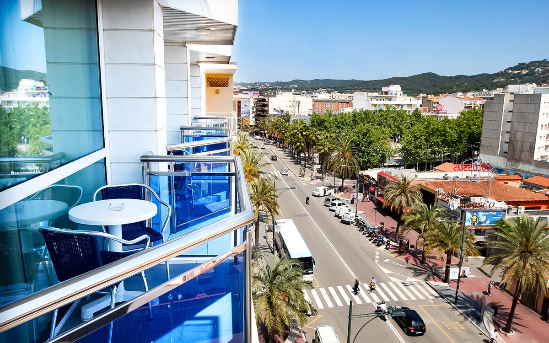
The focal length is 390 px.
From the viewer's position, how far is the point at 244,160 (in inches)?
949

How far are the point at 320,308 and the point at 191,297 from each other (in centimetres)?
1931

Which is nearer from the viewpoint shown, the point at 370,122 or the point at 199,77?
the point at 199,77

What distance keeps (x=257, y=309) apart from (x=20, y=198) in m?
12.8

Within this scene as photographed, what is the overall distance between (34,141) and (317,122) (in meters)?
72.1

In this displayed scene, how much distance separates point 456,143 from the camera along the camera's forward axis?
188 ft

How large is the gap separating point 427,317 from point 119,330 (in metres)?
21.1

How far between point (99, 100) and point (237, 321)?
435cm

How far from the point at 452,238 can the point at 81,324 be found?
24.7 m

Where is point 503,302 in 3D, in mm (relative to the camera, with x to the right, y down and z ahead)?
(13124, 7497, 22391)

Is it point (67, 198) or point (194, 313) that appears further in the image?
point (67, 198)

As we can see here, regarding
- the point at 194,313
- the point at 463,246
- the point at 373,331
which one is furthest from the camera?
the point at 463,246

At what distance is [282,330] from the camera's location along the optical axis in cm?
1551

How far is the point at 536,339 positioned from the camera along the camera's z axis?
18.9 m

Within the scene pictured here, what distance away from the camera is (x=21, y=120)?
3.39 meters

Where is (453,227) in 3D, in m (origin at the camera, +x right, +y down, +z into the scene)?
(10.82, 3.41, 23.64)

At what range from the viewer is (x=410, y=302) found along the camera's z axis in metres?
21.7

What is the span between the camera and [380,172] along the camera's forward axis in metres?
40.6

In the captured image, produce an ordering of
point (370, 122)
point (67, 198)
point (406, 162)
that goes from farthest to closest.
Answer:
point (370, 122)
point (406, 162)
point (67, 198)

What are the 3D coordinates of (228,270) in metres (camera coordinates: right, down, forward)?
(-0.36, 0.77, 3.04)

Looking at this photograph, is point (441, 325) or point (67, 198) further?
point (441, 325)

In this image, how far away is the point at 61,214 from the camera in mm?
4156

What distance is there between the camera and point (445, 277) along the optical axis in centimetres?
2445
